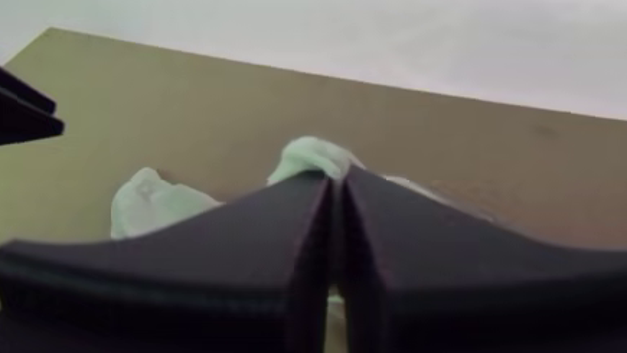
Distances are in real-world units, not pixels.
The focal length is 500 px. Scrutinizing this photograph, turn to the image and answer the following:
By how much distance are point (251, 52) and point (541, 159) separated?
436 millimetres

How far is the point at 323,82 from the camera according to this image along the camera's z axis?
0.645m

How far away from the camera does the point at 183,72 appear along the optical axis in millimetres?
699

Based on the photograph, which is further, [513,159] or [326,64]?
[326,64]

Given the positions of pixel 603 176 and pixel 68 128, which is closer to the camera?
pixel 603 176

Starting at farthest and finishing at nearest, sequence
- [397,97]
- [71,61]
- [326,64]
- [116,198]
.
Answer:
[71,61], [326,64], [397,97], [116,198]

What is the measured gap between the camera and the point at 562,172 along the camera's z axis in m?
0.485

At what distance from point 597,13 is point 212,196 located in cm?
47.7

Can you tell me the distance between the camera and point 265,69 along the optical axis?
26.77 inches

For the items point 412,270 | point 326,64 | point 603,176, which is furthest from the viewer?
point 326,64

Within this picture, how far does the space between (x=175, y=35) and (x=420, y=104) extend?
41.2cm

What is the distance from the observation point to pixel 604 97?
1.778ft

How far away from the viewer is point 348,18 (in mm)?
607

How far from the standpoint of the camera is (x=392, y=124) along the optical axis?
22.68 inches

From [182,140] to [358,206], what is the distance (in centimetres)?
55.2

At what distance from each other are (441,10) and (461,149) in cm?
16.7

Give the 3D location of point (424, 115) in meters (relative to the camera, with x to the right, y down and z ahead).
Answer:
(0.132, -0.070, 0.578)

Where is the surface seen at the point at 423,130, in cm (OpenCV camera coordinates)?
(12.5, -5.1, 56.0)

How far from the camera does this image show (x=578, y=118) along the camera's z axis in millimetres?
530

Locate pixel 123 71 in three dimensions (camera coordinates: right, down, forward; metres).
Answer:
(-0.298, -0.151, 0.720)

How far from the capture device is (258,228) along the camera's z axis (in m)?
0.067

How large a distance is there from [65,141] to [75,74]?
0.166 m

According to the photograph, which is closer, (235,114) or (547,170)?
(547,170)
